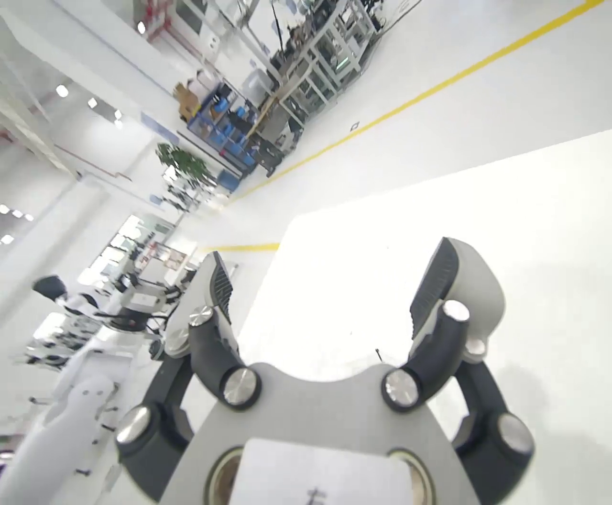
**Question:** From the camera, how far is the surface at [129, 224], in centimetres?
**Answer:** Somewhere near 555.9 cm.

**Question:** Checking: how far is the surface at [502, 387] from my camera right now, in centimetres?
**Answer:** That's 26.9 cm.

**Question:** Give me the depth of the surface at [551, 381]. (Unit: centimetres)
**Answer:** About 24.5 cm.

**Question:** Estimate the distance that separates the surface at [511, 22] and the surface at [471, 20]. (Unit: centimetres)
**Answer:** I'd say 53.7 cm.

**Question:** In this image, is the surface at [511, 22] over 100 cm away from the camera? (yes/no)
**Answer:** Yes.

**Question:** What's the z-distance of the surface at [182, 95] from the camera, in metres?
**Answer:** Around 4.032 m.

